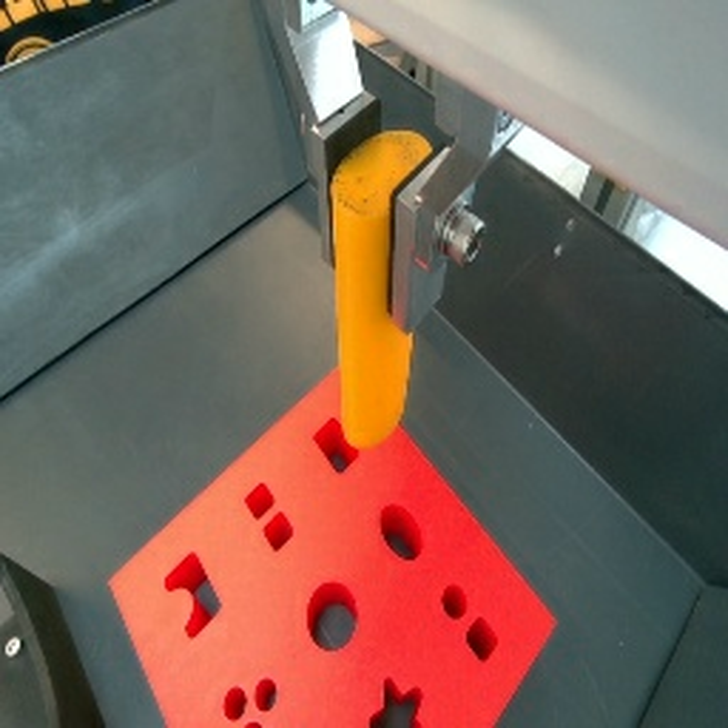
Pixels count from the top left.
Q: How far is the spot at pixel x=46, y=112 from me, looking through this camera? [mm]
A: It's about 434 millimeters away.
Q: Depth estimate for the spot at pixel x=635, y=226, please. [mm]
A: That's 399 millimeters.
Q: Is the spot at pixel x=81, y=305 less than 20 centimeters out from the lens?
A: no
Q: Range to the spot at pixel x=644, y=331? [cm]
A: Estimated at 34.7 centimeters.
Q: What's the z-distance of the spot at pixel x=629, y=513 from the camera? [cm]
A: 39.6 centimeters or so.
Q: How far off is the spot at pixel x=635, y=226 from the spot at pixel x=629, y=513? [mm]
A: Estimated: 195 millimeters.
